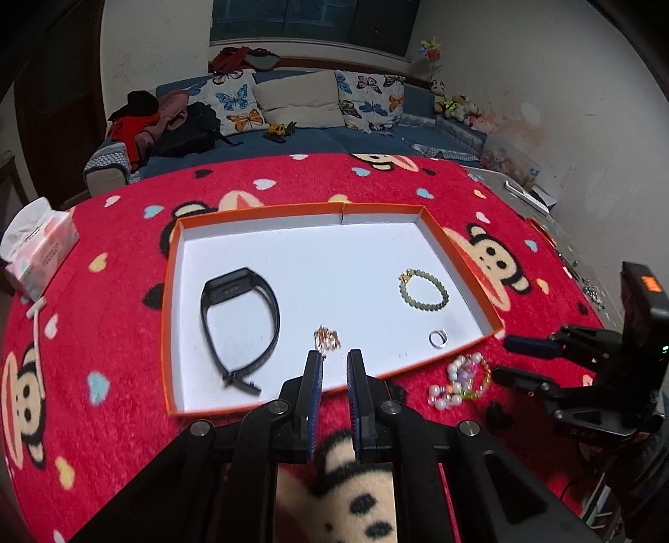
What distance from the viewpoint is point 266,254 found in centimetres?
25.4

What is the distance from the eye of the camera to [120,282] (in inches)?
8.03

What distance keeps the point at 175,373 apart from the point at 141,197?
0.297 meters

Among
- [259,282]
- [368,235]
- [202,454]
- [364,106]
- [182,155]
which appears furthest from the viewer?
[364,106]

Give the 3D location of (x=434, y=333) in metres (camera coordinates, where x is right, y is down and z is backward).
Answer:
(0.097, 0.041, -0.236)

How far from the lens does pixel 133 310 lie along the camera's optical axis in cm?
19.1

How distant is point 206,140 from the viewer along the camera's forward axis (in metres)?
0.993

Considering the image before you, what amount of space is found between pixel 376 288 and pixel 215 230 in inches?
7.12

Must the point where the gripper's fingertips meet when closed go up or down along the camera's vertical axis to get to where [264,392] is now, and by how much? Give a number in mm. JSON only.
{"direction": "down", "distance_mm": 41}

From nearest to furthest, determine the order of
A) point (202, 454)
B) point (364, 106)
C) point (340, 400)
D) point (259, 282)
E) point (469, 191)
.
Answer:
point (202, 454), point (340, 400), point (259, 282), point (469, 191), point (364, 106)

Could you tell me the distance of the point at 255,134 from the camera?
1229mm

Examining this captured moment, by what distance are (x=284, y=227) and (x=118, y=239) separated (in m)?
0.224

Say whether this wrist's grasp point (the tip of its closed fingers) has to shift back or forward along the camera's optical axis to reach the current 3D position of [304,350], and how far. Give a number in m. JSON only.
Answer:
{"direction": "forward", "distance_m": 0.072}

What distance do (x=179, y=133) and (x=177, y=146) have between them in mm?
89

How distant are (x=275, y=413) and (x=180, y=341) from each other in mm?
152

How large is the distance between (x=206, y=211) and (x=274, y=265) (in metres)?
0.133

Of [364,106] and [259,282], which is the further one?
[364,106]

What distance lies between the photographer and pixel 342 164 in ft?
1.338

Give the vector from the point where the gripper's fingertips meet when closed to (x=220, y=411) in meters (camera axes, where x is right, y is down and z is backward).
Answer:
(-0.078, 0.048, -0.019)

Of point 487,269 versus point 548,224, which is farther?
point 548,224

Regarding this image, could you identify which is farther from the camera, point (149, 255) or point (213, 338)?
point (149, 255)

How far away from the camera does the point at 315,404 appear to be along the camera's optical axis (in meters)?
0.086

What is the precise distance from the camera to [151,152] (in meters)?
0.898

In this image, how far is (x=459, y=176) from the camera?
48.2 centimetres

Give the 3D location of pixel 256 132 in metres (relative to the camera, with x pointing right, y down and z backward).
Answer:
(-0.464, -0.931, -1.251)

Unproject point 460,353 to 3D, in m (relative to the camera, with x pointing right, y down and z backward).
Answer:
(0.124, 0.062, -0.228)

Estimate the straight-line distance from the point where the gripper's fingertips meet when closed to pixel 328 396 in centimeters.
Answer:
7.0
